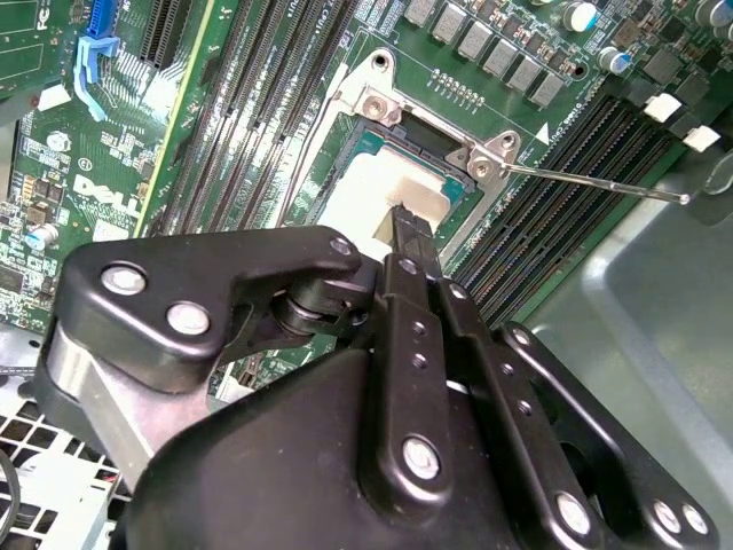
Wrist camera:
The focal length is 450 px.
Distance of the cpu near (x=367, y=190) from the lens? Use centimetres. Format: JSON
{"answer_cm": 17.2}

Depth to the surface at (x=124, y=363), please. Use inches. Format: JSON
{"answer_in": 2.7}

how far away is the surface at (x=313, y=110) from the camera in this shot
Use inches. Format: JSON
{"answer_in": 6.4}

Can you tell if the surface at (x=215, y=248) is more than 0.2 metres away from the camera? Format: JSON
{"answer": false}

